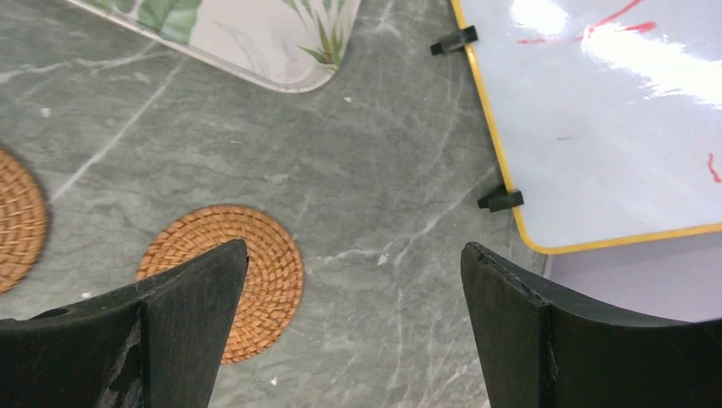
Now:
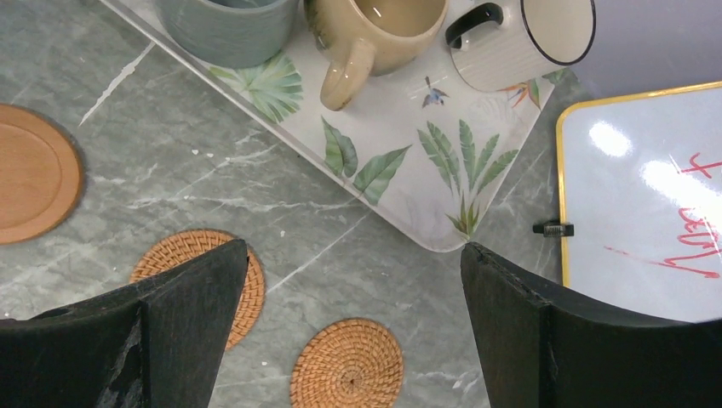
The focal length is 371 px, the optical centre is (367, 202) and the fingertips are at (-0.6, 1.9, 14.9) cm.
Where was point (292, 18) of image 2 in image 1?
out of view
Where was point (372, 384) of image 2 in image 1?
[260, 283]
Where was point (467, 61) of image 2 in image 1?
out of view
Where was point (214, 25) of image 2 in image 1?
out of view
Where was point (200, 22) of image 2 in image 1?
out of view
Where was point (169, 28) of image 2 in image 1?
out of view
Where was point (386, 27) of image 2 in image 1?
out of view
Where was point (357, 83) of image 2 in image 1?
out of view
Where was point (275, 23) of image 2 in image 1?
out of view
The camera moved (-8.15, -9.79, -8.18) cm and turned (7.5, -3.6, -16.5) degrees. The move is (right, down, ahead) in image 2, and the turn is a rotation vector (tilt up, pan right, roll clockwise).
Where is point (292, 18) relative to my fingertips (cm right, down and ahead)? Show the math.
Same point in image 1: out of view, so can't triangulate
Estimated depth ≈ 26.0 cm
Right of the camera = (x − centre x) × depth / focal length = (292 − 367) × 26.0 / 371 = -5.3 cm
Down from the camera = (y − centre y) × depth / focal length = (18 − 202) × 26.0 / 371 = -12.9 cm
From the fingertips = (right, down, depth) − fingertips = (-5.3, -12.9, 26.0) − (-0.6, 1.9, 14.9) = (-4.7, -14.8, 11.1) cm
If I closed now, would that point be between the fingertips? no
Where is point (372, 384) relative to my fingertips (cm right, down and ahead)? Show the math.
Same point in image 1: (260, 283)
Lens distortion: small
Corrected for the turn = (260, 283) rotated by (-7.5, 3.6, 16.5) degrees = (256, 302)
Shift in x = 256 − 372 = -116 px
Pixels from centre = 256 − 367 = -111 px
Depth = (focal length × move right − pixels from centre × move ahead) / shift = (371 × (-8.15) − (-111) × (-8.18)) / (-116) = (-3023.65 − 907.98) / (-116) = -3931.63 / (-116) = 33.9 cm
Right of the camera ≈ 0.4 cm
Down from the camera ≈ 16.8 cm
From the fingertips = (right, down, depth) − fingertips = (0.4, 16.8, 33.9) − (-0.6, 1.9, 14.9) = (1.0, 14.9, 19.0) cm
If I closed now, would that point be between the fingertips? no
